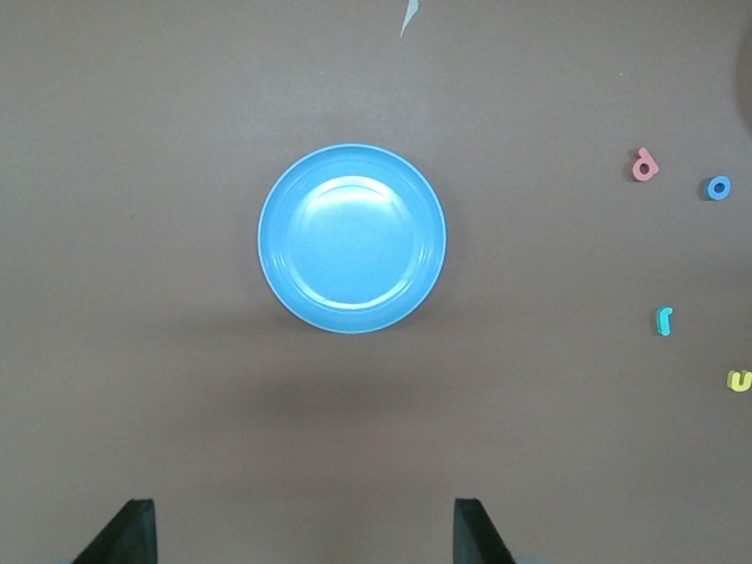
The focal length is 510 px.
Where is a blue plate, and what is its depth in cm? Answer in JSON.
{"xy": [353, 238], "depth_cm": 54.6}
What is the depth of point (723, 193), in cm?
54.5
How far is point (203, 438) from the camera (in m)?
0.593
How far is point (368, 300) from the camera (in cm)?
55.9
